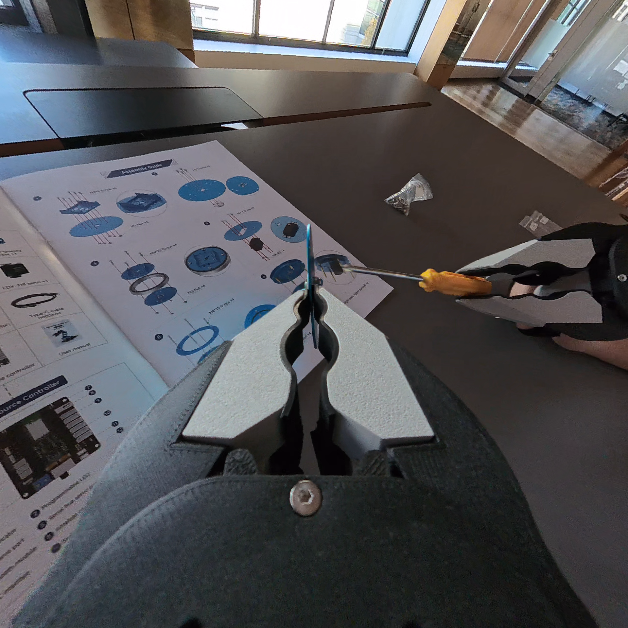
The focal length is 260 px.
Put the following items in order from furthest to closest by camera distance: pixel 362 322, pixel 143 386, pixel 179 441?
pixel 143 386, pixel 362 322, pixel 179 441

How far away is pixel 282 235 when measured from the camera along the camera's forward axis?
27.3 cm

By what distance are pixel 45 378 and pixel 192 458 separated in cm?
14.3

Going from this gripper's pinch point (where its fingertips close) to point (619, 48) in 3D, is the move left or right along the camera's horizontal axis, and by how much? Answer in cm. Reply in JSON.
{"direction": "right", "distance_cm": 560.5}

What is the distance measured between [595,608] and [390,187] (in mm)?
439

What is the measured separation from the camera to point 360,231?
1.030 feet

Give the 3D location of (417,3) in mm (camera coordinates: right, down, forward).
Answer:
(1758, -5262, 4459)

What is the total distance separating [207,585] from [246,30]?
455.7cm

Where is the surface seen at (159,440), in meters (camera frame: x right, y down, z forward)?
(-0.038, 0.031, 0.064)

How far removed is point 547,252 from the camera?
209 millimetres

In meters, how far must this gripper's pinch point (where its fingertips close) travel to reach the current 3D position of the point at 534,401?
0.245

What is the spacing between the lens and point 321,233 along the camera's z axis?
29.3cm

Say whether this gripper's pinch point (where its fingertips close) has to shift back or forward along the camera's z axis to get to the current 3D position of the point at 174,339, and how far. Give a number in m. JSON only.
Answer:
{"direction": "forward", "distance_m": 0.032}

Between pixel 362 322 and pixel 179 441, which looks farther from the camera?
pixel 362 322

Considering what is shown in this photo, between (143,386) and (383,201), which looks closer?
(143,386)

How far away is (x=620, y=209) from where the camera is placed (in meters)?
0.623

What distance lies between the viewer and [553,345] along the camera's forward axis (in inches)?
11.65

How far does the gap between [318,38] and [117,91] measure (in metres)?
4.913

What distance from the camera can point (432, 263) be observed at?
320 mm

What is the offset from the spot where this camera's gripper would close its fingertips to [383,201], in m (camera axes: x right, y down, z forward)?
(0.097, -0.141, 0.212)

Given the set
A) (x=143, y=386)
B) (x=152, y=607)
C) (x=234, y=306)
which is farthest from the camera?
(x=234, y=306)

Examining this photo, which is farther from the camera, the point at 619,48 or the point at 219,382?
the point at 619,48

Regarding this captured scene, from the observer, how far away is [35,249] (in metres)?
0.186

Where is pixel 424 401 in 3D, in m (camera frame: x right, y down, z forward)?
(0.031, 0.024, 0.073)

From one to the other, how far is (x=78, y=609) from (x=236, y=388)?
4.6cm

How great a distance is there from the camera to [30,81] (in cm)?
29.6

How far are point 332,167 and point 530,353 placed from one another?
0.337 m
